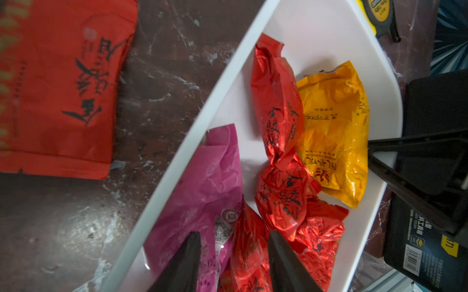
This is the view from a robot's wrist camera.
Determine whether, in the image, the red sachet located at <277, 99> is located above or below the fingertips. Above
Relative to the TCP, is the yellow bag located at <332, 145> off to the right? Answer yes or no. Yes
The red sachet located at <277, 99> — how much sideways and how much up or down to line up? Right: 3.3 cm and up: 6.1 cm
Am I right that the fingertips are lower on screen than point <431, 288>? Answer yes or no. No
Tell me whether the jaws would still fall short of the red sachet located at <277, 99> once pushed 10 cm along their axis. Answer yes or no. No
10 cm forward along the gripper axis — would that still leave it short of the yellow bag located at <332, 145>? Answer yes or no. No
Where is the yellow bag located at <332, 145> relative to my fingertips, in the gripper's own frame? Right: 8.4 cm, up: 2.5 cm and forward: 6.2 cm
